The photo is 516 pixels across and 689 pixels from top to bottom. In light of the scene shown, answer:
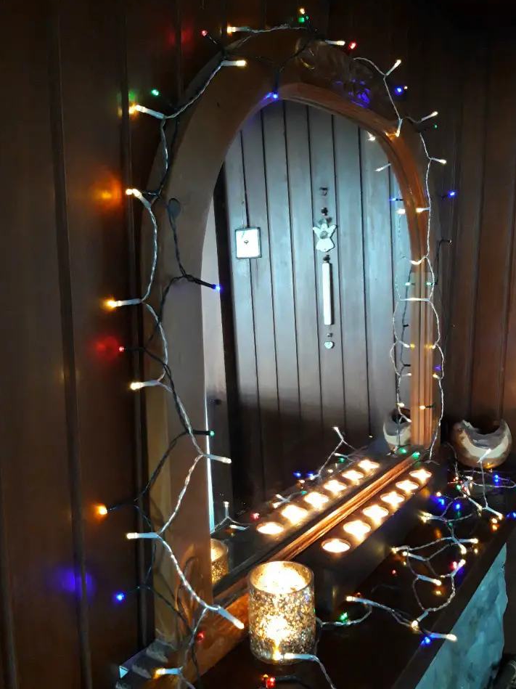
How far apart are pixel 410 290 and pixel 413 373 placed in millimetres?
222

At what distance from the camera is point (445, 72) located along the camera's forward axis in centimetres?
160

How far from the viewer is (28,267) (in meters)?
0.64

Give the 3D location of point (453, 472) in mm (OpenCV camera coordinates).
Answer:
(528, 345, 1535)

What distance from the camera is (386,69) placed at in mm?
1336

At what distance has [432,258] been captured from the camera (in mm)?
1494

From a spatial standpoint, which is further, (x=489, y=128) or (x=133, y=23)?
(x=489, y=128)

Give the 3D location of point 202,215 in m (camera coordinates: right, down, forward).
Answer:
(-0.08, -0.18, 0.80)

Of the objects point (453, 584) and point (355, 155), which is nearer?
point (453, 584)

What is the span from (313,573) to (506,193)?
4.13 ft

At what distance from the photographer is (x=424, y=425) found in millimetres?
1521

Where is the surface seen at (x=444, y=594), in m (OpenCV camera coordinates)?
(0.33, 0.44, 1.01)

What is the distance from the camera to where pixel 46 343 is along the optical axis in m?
0.67

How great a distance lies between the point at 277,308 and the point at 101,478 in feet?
3.95

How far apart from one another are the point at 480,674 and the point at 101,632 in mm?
1146

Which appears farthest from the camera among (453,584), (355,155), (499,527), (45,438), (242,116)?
(355,155)

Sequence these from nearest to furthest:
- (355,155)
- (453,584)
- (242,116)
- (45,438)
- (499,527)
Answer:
(45,438), (242,116), (453,584), (499,527), (355,155)

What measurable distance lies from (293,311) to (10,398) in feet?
4.23

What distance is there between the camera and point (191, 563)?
0.81m

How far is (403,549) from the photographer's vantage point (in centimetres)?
115

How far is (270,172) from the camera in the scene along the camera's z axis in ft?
6.09

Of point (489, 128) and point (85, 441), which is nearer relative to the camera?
point (85, 441)

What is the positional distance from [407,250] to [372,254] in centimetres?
11
